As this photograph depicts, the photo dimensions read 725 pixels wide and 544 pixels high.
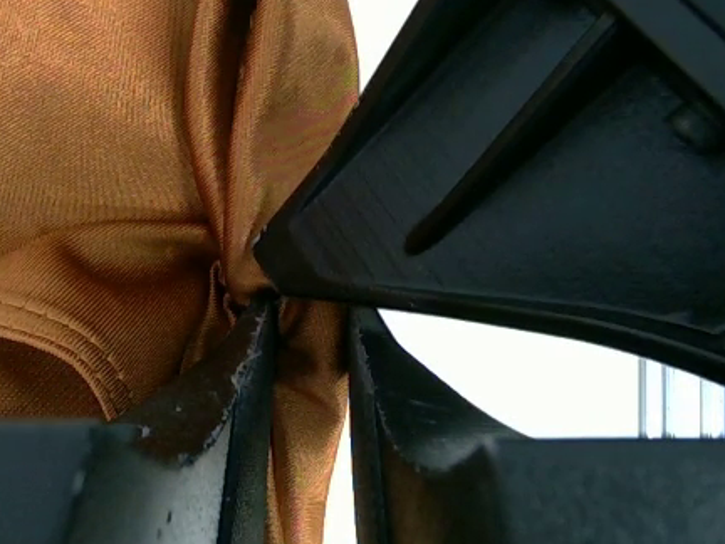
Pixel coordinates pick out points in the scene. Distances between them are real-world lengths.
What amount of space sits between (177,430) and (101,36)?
0.09m

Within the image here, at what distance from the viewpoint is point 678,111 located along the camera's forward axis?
8.6 cm

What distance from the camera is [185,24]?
0.449ft

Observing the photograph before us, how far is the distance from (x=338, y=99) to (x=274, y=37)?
0.90 inches

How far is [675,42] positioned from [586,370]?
181mm

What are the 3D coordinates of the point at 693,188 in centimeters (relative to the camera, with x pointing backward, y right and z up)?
(-8.7, 4.2, 1.1)

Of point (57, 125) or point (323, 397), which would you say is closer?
point (57, 125)

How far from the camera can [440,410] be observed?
0.289ft

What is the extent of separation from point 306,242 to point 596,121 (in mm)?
54

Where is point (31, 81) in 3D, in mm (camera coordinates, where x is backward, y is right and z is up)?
(-121, -64, 37)

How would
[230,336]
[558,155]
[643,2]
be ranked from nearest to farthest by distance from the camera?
[643,2], [558,155], [230,336]

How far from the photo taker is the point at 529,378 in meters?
0.22

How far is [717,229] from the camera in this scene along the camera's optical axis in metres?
0.09

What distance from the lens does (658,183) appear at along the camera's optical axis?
89mm

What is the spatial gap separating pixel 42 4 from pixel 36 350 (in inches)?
2.69

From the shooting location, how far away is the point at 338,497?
6.85 inches

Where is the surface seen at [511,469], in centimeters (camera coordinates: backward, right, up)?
(-3.5, 0.8, -1.0)

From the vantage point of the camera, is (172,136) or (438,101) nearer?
(438,101)

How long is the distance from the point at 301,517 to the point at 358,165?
0.266ft

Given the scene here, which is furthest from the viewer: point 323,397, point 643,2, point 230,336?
point 323,397

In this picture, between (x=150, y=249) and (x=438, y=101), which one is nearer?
(x=438, y=101)

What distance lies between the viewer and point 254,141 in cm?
13.7

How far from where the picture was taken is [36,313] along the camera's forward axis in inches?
4.71
